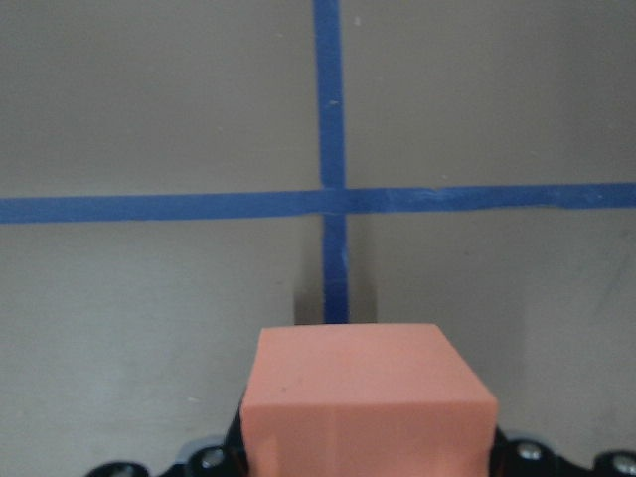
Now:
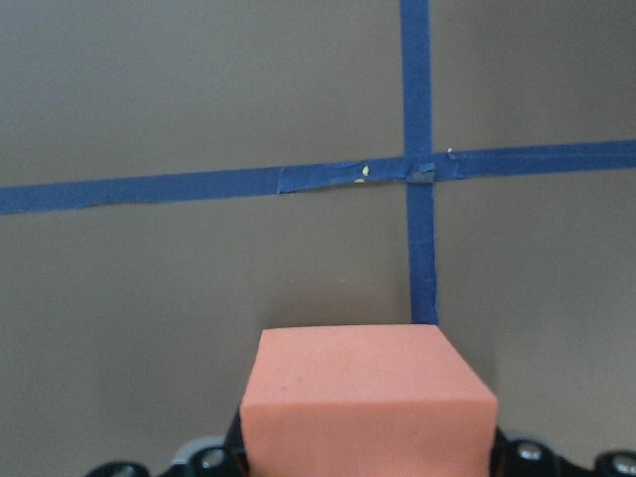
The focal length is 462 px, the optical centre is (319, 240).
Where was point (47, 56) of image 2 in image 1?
out of view
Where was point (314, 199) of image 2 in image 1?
out of view
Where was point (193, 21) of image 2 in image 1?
out of view
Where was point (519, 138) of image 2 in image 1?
out of view
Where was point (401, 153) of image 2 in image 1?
out of view
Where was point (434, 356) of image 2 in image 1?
moved
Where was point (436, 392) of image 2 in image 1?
moved
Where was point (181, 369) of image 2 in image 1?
out of view
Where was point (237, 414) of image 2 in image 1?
on the gripper
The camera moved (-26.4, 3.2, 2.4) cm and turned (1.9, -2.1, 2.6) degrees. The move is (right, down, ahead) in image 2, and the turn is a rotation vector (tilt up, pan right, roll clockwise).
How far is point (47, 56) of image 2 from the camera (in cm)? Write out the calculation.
Same point in image 1: out of view, so can't triangulate
Estimated depth ≈ 16.4 cm
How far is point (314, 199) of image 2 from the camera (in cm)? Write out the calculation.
Same point in image 1: out of view, so can't triangulate
Estimated depth ≈ 16.6 cm
